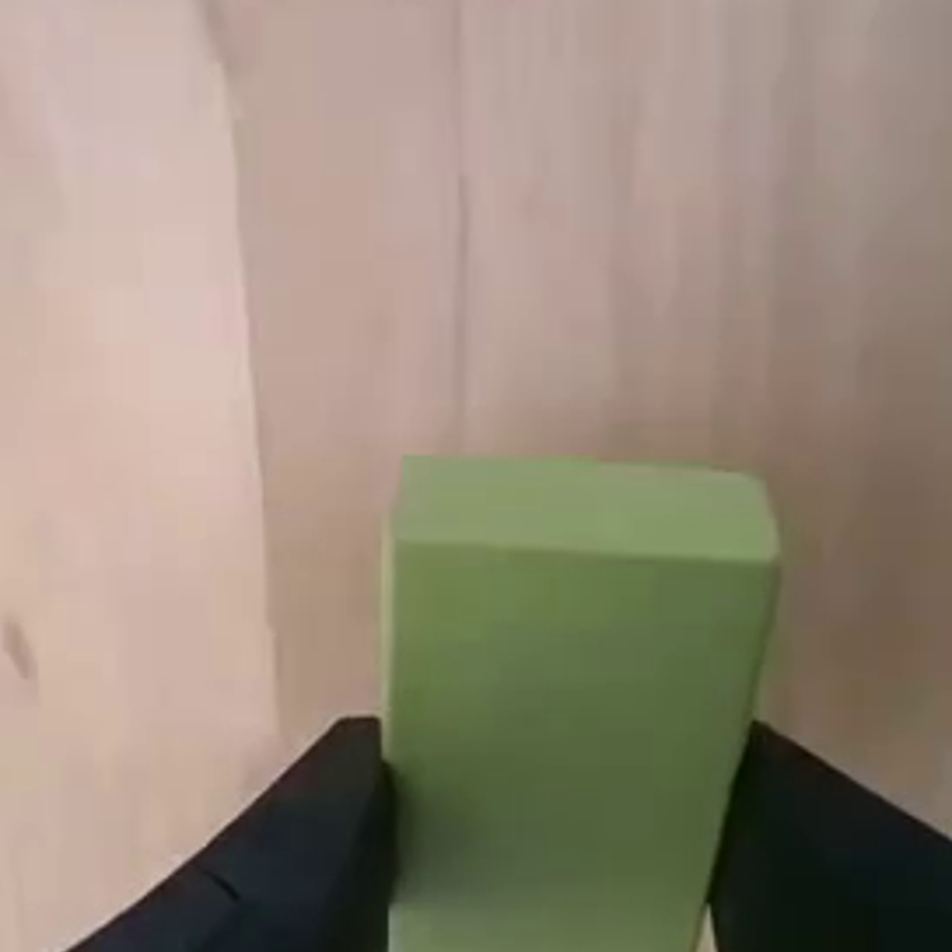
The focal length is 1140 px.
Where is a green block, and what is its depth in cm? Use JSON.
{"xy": [582, 579], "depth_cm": 8.4}
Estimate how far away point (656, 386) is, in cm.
13.0
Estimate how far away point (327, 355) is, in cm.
13.8
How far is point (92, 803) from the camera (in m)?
0.158
